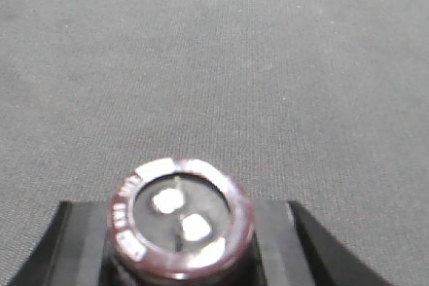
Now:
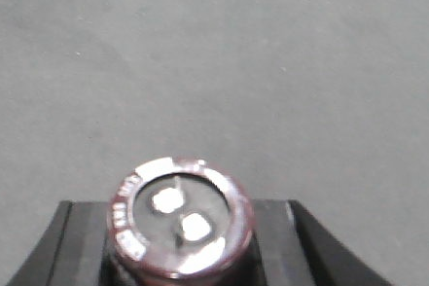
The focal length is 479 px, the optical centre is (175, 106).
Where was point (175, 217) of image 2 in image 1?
moved
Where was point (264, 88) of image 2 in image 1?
[254, 121]
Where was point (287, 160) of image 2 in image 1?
hidden
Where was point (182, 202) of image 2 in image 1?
moved
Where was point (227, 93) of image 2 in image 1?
[193, 128]
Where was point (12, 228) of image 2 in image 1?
out of view
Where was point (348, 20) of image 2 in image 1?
[365, 42]
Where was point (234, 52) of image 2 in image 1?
[204, 73]
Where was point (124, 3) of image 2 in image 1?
[38, 13]
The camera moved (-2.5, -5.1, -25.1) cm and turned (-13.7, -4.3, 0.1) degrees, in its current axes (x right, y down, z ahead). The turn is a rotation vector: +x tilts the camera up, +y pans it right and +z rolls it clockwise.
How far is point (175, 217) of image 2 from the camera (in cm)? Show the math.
Same point in image 1: it moved, so can't triangulate
Depth by eye ≈ 10.1 cm
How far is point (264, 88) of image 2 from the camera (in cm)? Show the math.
Same point in image 1: (254, 121)
Lens distortion: small
Corrected for the turn = (254, 121) rotated by (13.7, 4.3, -0.1) degrees = (294, 4)
Parallax in y = 4 − 88 = -84 px
Pixels from centre = 4 − 106 = -102 px
Depth = (focal length × move down − pixels from centre × move ahead) / parallax = (479 × (-5.1) − (-102) × (-25.1)) / (-84) = (-2442.9 − 2560.2) / (-84) = -5003.1 / (-84) = 59.6 cm
